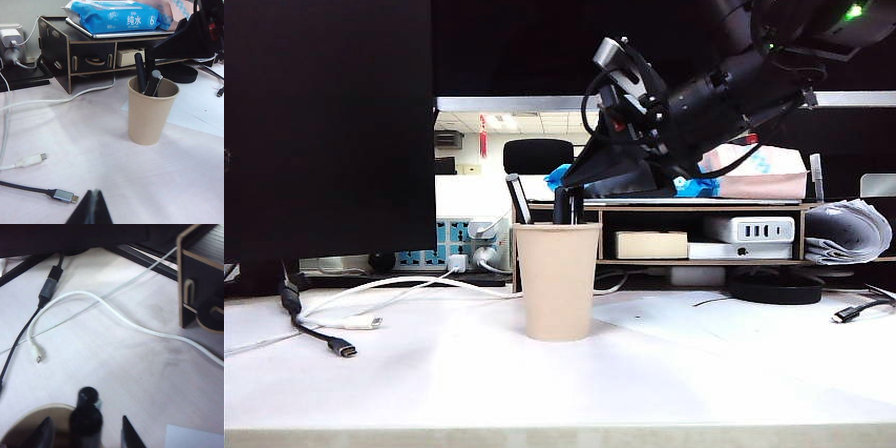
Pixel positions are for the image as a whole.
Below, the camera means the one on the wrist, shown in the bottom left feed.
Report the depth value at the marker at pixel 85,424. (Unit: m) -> Roughly 0.094 metres from the viewpoint.
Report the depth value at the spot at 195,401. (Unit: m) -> Roughly 0.214 metres from the viewpoint.
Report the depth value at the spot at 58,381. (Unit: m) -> Roughly 0.269 metres from the viewpoint.
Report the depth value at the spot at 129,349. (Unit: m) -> Roughly 0.271 metres from the viewpoint.
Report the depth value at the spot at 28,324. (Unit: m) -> Roughly 0.349 metres from the viewpoint.
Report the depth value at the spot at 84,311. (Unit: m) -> Roughly 0.338 metres from the viewpoint.
